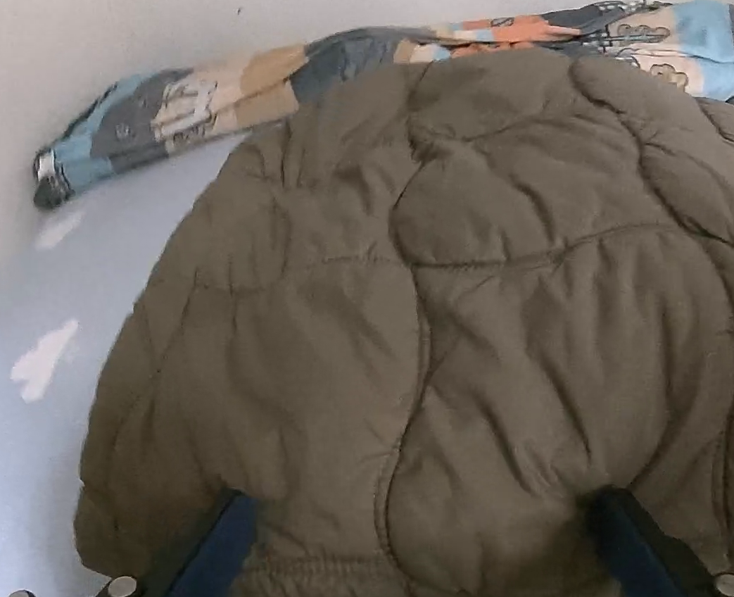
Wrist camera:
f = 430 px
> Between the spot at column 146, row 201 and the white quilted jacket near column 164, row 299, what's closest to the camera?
This image doesn't seem to have a white quilted jacket in it.
